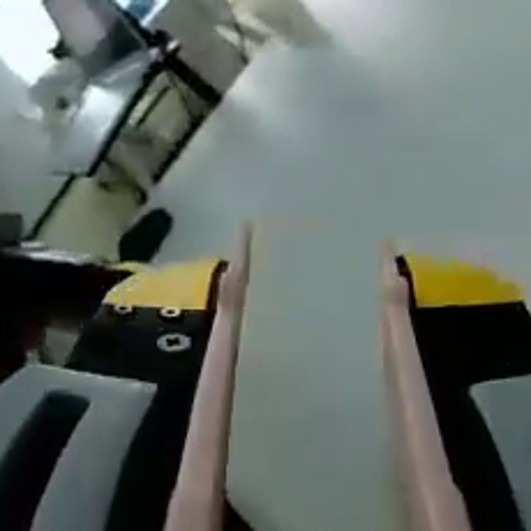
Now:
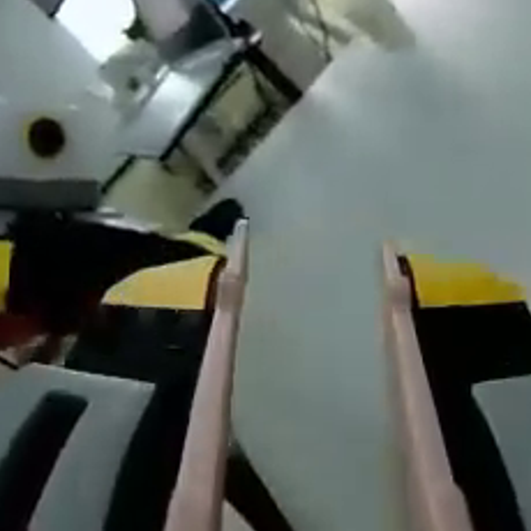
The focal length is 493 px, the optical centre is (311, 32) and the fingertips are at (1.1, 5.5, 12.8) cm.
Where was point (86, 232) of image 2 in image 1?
[13, 265]
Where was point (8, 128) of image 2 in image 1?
out of view
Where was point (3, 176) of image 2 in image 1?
out of view
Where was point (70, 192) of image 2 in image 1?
out of view
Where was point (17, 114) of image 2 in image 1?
out of view
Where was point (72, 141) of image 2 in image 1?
out of view
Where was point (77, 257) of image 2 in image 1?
[9, 291]
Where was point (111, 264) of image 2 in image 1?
[47, 296]
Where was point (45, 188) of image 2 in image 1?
out of view
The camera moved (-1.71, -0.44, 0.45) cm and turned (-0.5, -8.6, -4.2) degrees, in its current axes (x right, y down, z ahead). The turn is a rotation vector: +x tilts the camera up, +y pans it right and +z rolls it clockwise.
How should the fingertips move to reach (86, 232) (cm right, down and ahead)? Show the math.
Same point in image 1: (13, 265)
Lens distortion: too large to triangulate
Depth by eye ≈ 23.3 cm
Right of the camera ≈ -12.3 cm
Down from the camera ≈ 10.9 cm
From the fingertips = (right, down, depth) - fingertips = (-12.3, 10.9, 23.3) - (1.1, 5.5, 12.8) = (-13.4, 5.4, 10.5) cm
Between the fingers? no
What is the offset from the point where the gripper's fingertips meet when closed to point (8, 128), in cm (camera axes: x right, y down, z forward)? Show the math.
Same point in image 1: out of view, so can't triangulate
Depth by eye ≈ 23.2 cm
Right of the camera ≈ -16.8 cm
Down from the camera ≈ 5.3 cm
From the fingertips = (right, down, depth) - fingertips = (-16.8, 5.3, 23.2) - (1.1, 5.5, 12.8) = (-17.9, -0.2, 10.4) cm
Between the fingers? no
